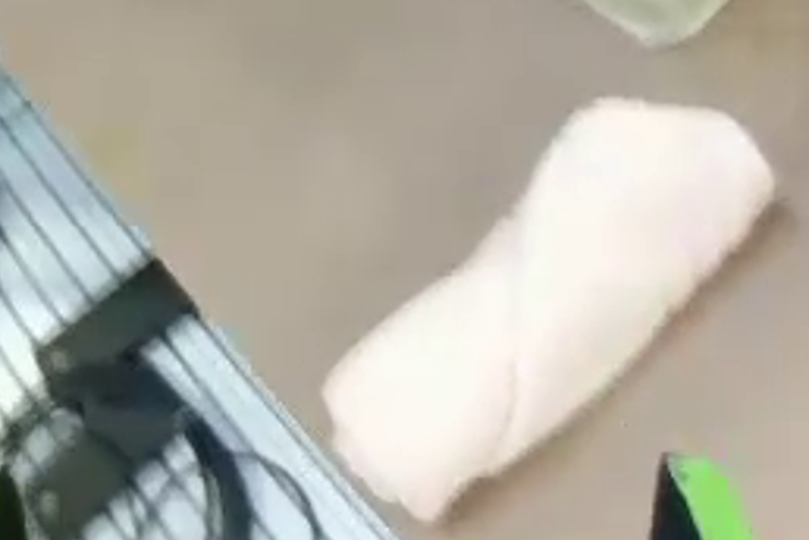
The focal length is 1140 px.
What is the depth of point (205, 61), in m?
0.730
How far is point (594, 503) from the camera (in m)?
0.532
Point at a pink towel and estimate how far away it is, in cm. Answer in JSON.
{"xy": [641, 202], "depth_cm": 50.8}
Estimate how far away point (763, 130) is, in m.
0.565
